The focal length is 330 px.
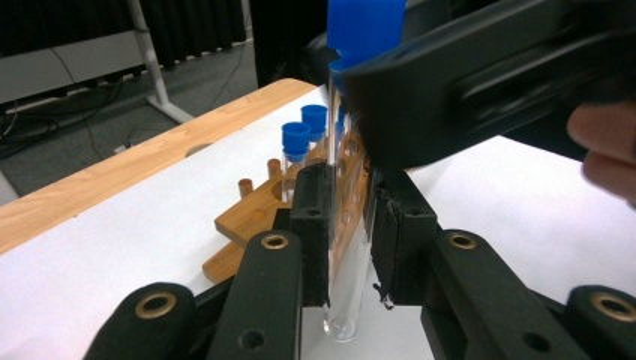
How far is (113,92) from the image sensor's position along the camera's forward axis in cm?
183.7

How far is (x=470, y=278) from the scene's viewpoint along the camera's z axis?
2.33 inches

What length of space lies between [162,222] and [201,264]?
6.4 centimetres

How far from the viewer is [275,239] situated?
7.1 cm

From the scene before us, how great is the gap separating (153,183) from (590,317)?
1.158 feet

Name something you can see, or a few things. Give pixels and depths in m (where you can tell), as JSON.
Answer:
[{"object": "clear glass test tube", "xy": [345, 300]}, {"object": "wooden rack", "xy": [257, 215], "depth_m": 0.187}]

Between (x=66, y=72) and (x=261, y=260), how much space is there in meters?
1.74

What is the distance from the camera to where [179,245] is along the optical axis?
0.903ft

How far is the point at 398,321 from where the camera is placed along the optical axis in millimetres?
228

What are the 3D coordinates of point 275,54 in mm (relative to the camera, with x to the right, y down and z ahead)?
(-183, -535, 1384)

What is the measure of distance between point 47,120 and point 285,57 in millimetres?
1240

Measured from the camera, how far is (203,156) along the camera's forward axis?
370 mm

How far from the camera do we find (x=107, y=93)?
1.83 m

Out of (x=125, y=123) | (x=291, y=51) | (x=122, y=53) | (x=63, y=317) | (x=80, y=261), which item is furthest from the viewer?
(x=125, y=123)

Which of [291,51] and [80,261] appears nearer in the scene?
[80,261]

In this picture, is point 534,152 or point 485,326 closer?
point 485,326

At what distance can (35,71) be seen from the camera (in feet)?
4.23

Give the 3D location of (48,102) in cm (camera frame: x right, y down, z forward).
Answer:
(-143.5, -41.5, 172.1)
